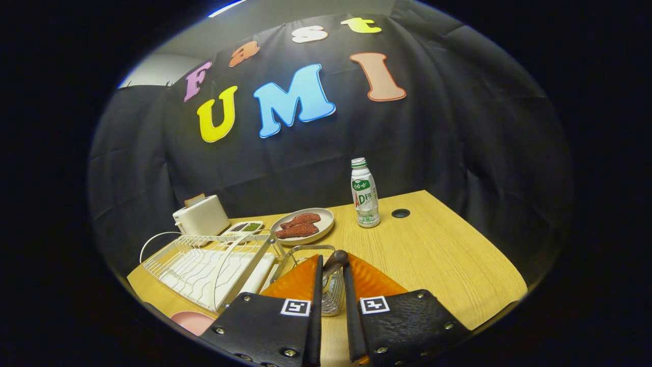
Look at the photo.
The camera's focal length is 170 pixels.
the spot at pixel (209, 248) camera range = 430 mm
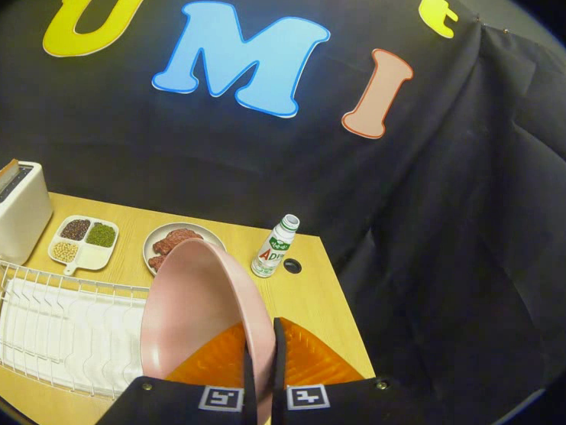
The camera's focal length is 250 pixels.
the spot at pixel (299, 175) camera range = 666 mm
